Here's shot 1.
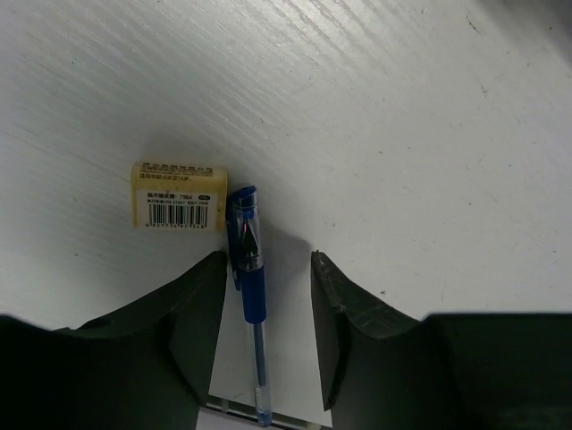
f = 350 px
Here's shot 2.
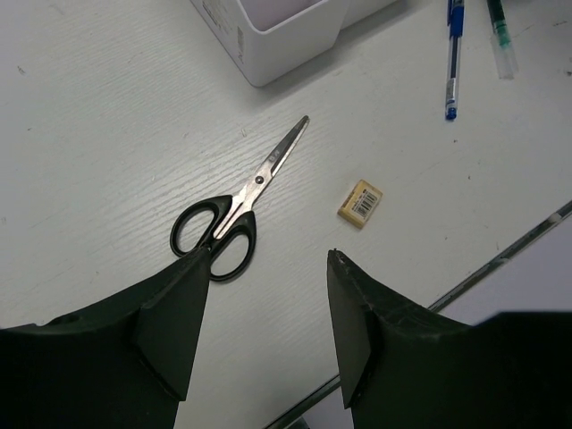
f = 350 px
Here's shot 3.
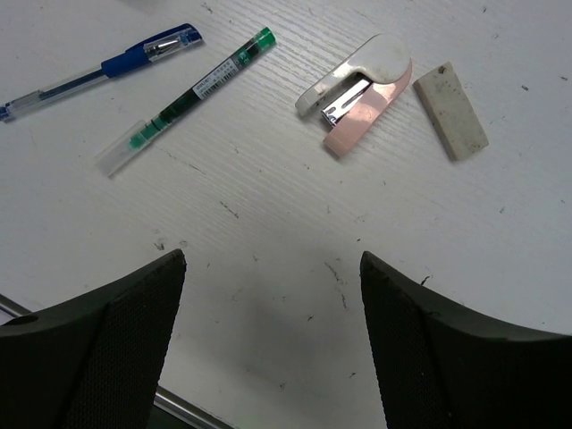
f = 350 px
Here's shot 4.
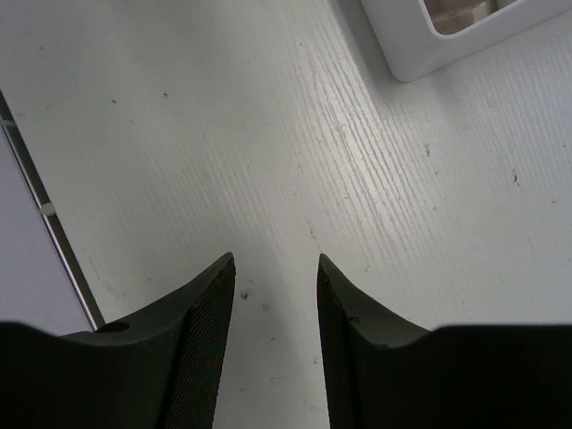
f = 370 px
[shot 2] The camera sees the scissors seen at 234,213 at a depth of twenty-eight centimetres.
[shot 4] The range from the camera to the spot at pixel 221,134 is twenty-four centimetres.
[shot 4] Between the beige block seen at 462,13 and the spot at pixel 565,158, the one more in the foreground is the beige block seen at 462,13.
